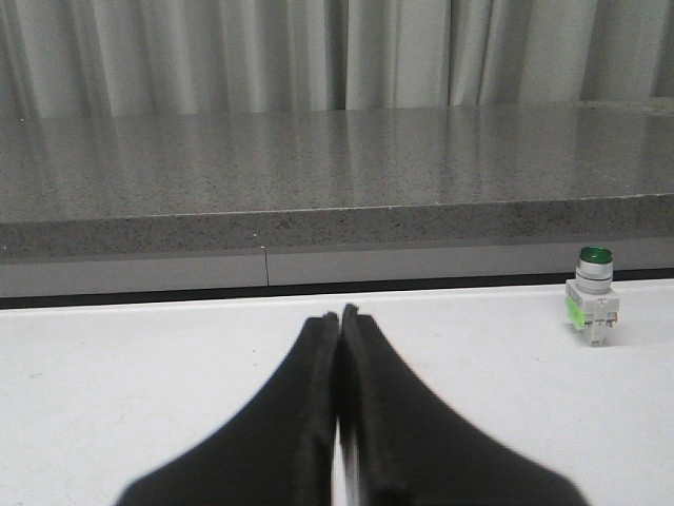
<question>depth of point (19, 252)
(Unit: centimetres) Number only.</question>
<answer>50.9</answer>
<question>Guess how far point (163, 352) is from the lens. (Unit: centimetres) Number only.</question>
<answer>45.4</answer>
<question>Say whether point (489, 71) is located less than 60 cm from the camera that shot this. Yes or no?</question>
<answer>No.</answer>
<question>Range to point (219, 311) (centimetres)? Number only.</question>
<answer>51.7</answer>
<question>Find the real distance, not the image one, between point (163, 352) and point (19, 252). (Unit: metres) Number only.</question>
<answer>0.188</answer>
